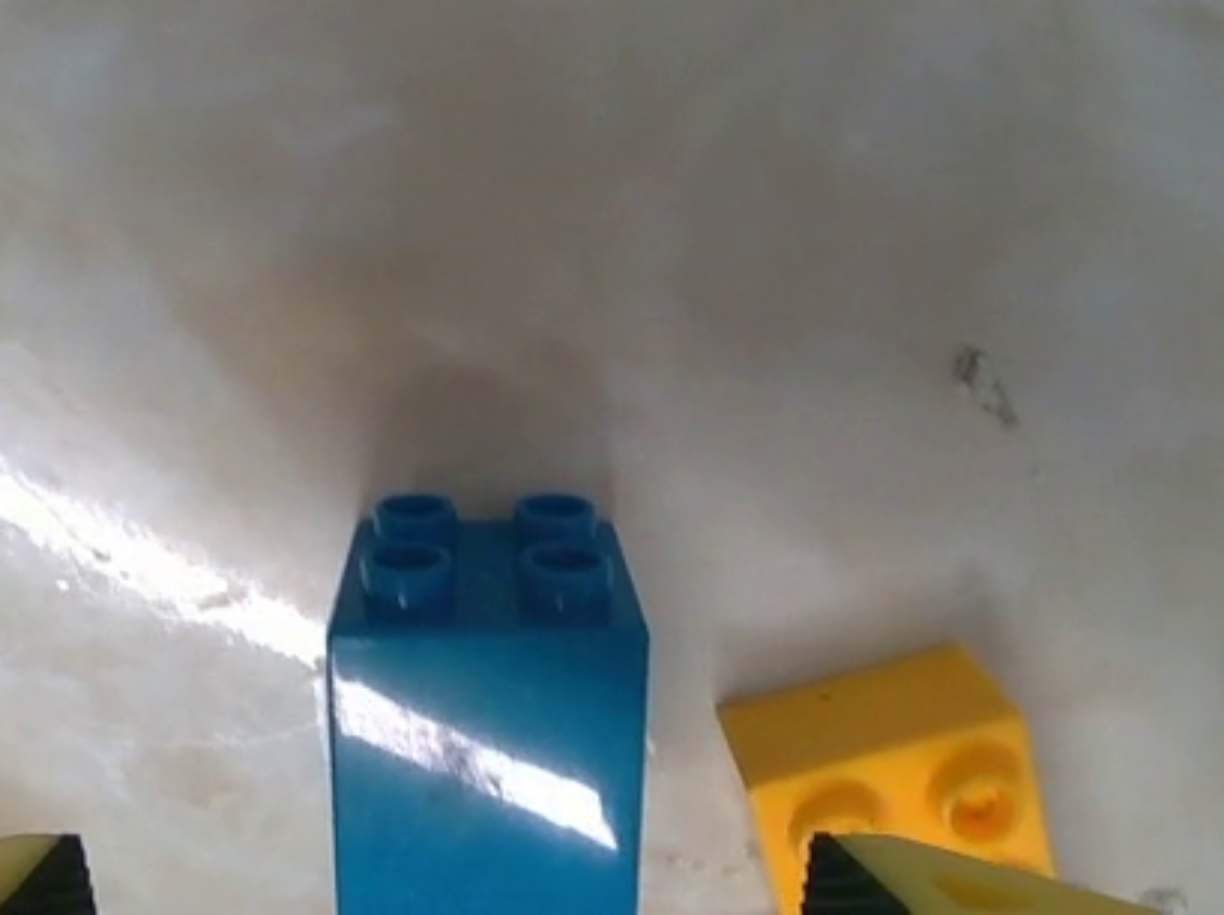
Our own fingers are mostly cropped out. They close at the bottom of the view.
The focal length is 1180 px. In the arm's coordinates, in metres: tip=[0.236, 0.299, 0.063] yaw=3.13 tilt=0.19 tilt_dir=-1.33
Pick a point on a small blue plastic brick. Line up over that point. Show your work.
Small blue plastic brick: pixel (486, 638)
Going straight down, the gripper lands at: (460, 738)
Gap right in the picture: about 0.002 m
Gap up in the picture: about 0.010 m
Picture right, in the arm's axes = (cos(yaw), sin(yaw)) = (cos(3.13), sin(3.13)) = (-1.000, 0.012)
Picture up, in the arm's axes = (-sin(yaw), cos(yaw)) = (-0.012, -1.000)
Move = gap right * picture right + gap up * picture up = 0.002 * (-1.000, 0.012) + 0.010 * (-0.012, -1.000) = (-0.002, -0.010) m
Goal = tip + move = (0.236, 0.299) + (-0.002, -0.010) = (0.234, 0.289) m
Length of the move = sqrt((-0.002)^2 + (-0.010)^2) = 0.010 m
Lined up to begin with (within 0.02 m)? 0.010 < 0.02, so yes
